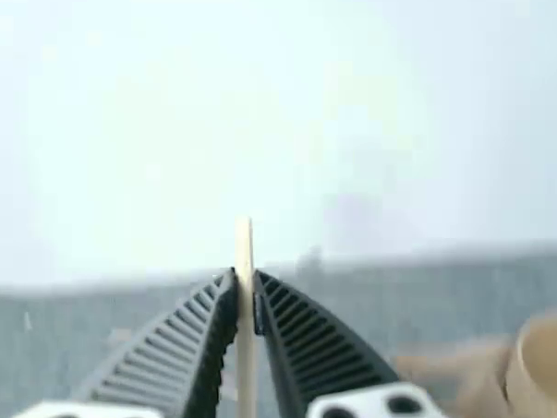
At what distance from the camera does the spot at pixel (424, 294) appear?
47.8cm
Which is nearer to the camera, would you say: the spot at pixel (147, 86) or the spot at pixel (6, 170)?
The spot at pixel (147, 86)
What is the depth value of the spot at pixel (56, 135)?
48.4cm
Distance of the spot at pixel (443, 169) from camera < 90cm?
Yes
i need the depth for the spot at pixel (120, 135)
48.2cm
In this picture, how far from the camera is the spot at pixel (500, 108)?
45.2cm
